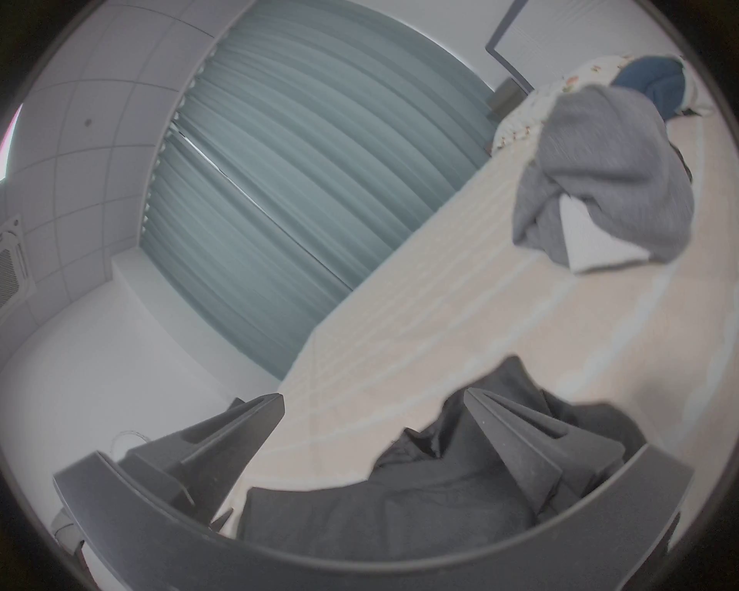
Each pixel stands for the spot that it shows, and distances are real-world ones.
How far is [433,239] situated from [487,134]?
1.089 m

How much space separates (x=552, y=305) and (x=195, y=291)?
103.24 inches

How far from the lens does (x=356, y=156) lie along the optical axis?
3.588 ft

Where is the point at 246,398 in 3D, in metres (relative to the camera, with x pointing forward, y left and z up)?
(1.818, 1.347, -1.124)

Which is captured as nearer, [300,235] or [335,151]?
[335,151]

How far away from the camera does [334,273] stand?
1.458 metres

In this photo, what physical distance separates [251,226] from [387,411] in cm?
166.1

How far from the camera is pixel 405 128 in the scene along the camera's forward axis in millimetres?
990

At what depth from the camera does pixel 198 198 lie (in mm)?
1312

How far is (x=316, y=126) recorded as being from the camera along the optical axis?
101.9 centimetres

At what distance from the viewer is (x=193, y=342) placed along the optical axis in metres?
1.720

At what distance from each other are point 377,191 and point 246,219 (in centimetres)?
104.9

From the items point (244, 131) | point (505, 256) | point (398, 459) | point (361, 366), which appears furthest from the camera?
point (244, 131)

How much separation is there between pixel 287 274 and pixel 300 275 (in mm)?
117

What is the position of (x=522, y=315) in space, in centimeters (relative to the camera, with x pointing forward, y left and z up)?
(16.7, -15.2, -2.0)

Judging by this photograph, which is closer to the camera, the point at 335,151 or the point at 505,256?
the point at 505,256

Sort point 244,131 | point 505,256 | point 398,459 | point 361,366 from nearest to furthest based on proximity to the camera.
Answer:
point 398,459 → point 505,256 → point 361,366 → point 244,131

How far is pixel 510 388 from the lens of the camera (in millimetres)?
122

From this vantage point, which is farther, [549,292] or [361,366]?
[361,366]

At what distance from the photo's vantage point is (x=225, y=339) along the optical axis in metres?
2.016

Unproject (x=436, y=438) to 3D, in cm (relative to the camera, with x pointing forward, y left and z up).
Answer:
(13.7, -5.5, -11.7)

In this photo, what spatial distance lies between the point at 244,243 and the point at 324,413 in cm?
160.8

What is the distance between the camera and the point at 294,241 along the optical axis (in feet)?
4.587
